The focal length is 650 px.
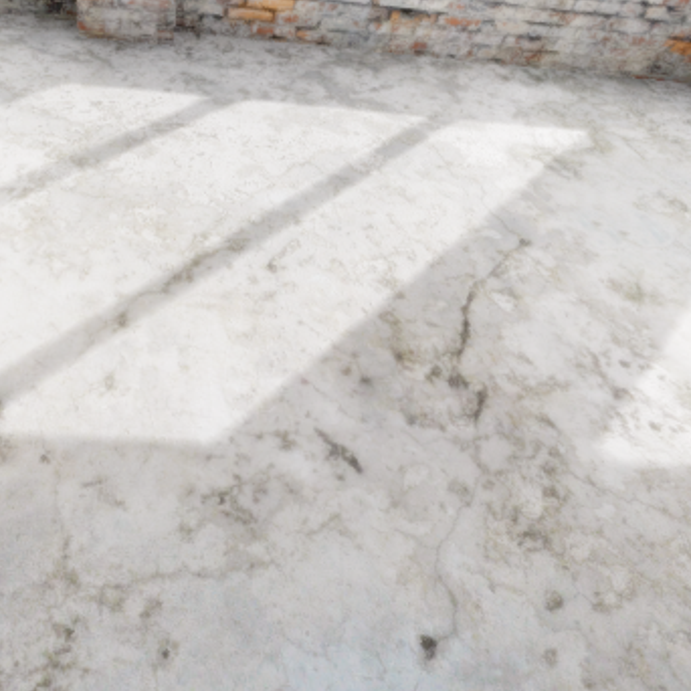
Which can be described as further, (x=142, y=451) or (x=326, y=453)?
(x=326, y=453)

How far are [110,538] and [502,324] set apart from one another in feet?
5.92

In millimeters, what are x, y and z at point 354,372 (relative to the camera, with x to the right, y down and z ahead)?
(15, 89, 2578)

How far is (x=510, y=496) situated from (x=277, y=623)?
918mm

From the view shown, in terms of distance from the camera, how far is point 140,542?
1985mm

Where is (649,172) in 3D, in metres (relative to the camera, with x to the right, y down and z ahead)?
(1.70, -1.03, 3.99)

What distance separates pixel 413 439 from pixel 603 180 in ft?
7.22

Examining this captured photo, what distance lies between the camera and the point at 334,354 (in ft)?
8.54

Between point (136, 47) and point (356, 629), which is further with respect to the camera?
point (136, 47)

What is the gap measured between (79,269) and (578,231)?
2459mm

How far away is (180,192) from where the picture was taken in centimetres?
295

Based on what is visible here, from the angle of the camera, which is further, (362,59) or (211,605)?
(362,59)

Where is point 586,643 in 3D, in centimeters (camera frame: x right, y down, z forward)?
(67, 84, 221)

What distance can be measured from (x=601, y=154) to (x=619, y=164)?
11 cm

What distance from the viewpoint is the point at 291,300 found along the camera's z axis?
8.92 feet

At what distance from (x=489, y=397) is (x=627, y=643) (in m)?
0.84

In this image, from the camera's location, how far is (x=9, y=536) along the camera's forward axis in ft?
6.16

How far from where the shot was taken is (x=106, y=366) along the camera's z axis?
7.52ft

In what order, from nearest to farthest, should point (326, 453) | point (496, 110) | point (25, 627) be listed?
point (25, 627), point (326, 453), point (496, 110)

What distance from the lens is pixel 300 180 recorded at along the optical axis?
3.22m

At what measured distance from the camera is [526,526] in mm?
2389

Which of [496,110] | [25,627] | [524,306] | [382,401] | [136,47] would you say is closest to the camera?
[25,627]

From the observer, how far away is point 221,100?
138 inches
